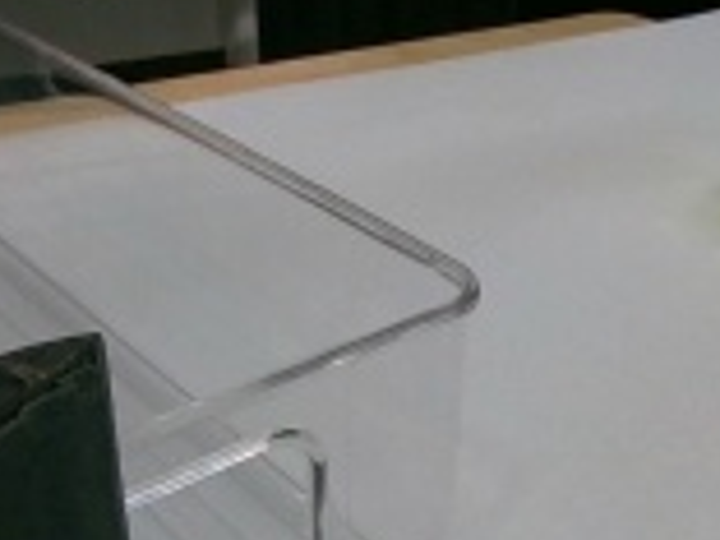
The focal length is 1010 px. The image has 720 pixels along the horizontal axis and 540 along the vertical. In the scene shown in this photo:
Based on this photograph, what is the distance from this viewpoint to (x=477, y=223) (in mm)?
369

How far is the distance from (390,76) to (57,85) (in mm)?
274

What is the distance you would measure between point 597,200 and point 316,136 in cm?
12.8

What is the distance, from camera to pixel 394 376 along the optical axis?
5.97 inches

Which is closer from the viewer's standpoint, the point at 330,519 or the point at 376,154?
the point at 330,519

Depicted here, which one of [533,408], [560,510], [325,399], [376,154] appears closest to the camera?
[325,399]

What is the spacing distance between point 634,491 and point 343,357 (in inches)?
4.80

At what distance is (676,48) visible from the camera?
59.2 centimetres

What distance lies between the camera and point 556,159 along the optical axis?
16.93 inches

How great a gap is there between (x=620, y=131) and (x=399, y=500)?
0.34m

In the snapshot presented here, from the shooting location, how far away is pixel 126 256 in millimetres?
274

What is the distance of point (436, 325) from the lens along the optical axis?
15.2 cm

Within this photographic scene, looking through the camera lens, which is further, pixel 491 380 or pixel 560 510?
pixel 491 380

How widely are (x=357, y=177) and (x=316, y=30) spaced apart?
1101 millimetres

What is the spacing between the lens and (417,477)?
16.7 centimetres

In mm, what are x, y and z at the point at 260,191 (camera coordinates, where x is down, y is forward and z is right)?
(-15, 207, -19)

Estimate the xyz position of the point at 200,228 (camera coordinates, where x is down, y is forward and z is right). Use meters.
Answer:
(-0.009, 0.235, -0.034)

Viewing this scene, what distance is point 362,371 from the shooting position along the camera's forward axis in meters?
0.15

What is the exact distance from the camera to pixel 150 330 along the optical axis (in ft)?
0.91

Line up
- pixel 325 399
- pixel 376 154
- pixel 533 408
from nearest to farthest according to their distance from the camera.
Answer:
pixel 325 399 < pixel 533 408 < pixel 376 154

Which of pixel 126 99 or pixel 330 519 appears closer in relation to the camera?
pixel 330 519

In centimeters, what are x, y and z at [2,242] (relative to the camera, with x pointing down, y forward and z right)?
(-0.8, 34.9, -11.4)

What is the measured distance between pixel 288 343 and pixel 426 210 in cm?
17.1
